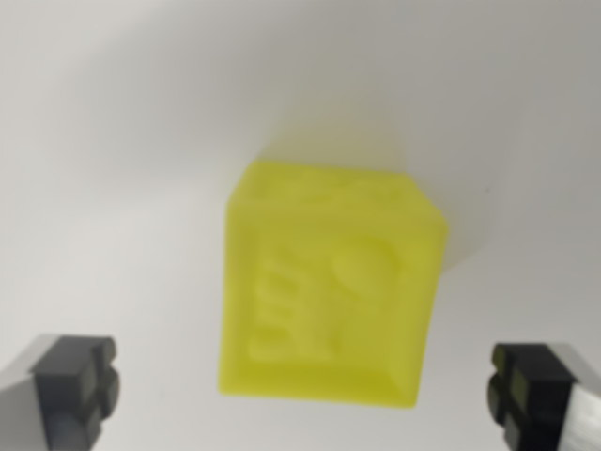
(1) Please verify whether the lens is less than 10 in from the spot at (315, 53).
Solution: Yes
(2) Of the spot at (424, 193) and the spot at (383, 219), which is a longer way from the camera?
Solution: spot at (424, 193)
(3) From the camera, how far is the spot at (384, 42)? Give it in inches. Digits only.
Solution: 6.0
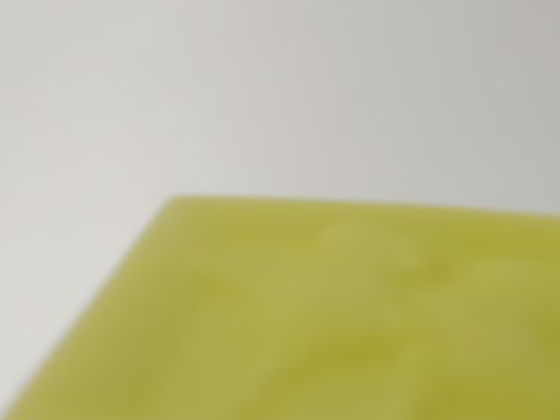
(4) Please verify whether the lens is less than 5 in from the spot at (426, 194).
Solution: No
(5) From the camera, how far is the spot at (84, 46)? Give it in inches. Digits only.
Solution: 10.8
